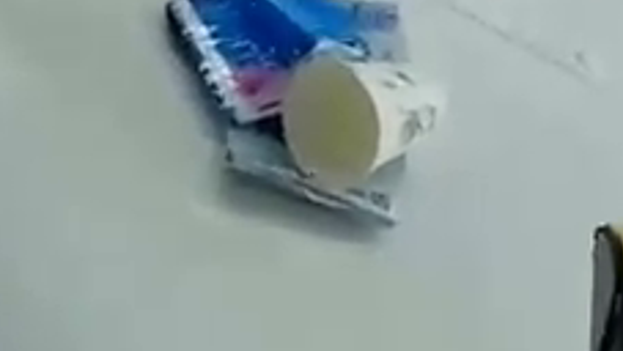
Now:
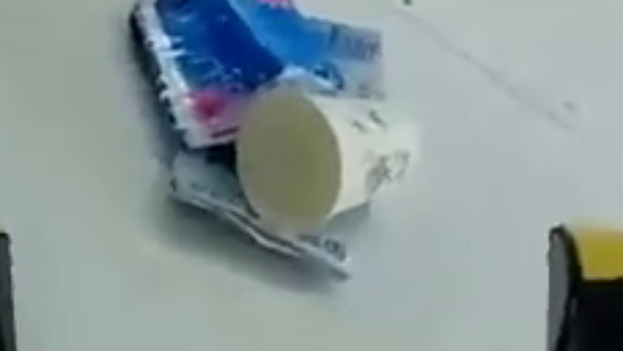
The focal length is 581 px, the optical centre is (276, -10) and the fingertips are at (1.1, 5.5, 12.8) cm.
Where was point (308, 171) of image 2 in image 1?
[351, 131]
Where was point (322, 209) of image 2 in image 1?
[365, 164]
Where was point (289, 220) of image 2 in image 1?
[336, 177]
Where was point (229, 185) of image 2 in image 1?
[278, 152]
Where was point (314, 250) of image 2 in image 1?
[360, 202]
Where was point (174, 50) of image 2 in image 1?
[212, 38]
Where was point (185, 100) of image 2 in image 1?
[228, 81]
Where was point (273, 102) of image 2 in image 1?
[311, 73]
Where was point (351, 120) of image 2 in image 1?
[383, 81]
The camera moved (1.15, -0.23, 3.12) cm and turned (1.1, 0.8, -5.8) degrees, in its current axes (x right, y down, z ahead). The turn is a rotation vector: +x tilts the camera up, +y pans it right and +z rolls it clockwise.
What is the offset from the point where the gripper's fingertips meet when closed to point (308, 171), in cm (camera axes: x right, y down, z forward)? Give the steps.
Same point in image 1: (351, 131)
Lens distortion: too large to triangulate
Depth by eye ≈ 26.3 cm
Right of the camera ≈ 1.5 cm
Down from the camera ≈ 8.5 cm
Offset = (right, down, depth) − fingertips = (1.5, 8.5, 26.3) − (1.1, 5.5, 12.8) = (0.4, 3.0, 13.5) cm
Between the fingers? no
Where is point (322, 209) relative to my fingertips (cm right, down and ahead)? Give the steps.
Same point in image 1: (365, 164)
Lens distortion: too large to triangulate
Depth by eye ≈ 25.6 cm
Right of the camera ≈ 2.1 cm
Down from the camera ≈ 10.2 cm
Offset = (right, down, depth) − fingertips = (2.1, 10.2, 25.6) − (1.1, 5.5, 12.8) = (1.0, 4.7, 12.8) cm
Between the fingers? no
